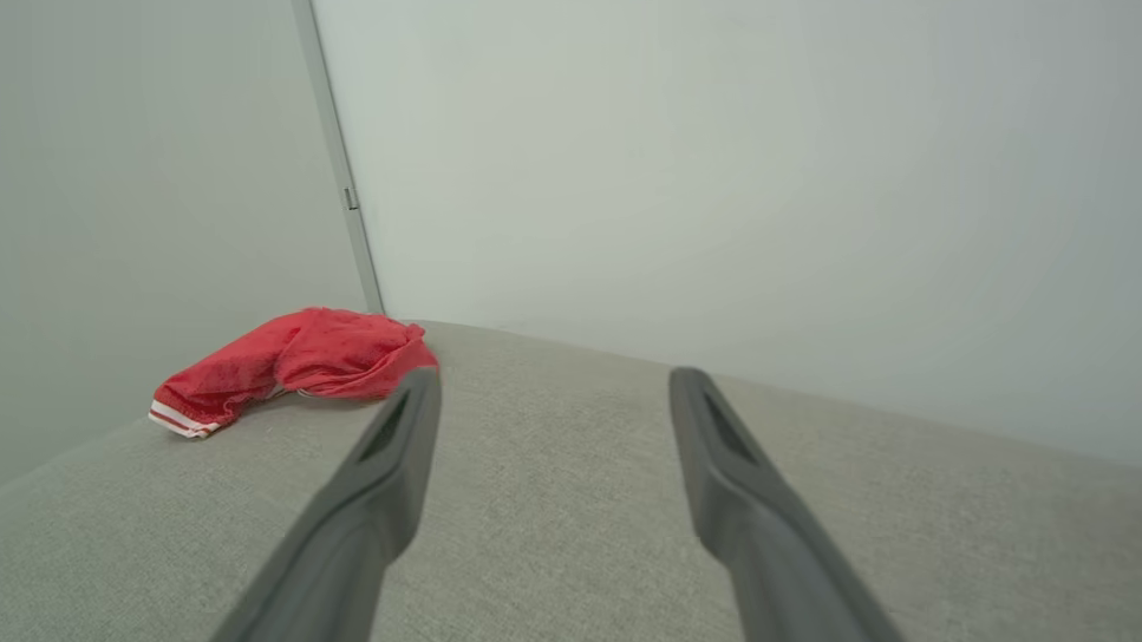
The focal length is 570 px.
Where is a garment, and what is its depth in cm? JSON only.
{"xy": [300, 360], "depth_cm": 45.5}
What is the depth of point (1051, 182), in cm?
44.1
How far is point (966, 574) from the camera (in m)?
0.257
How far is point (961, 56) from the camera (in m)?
0.448
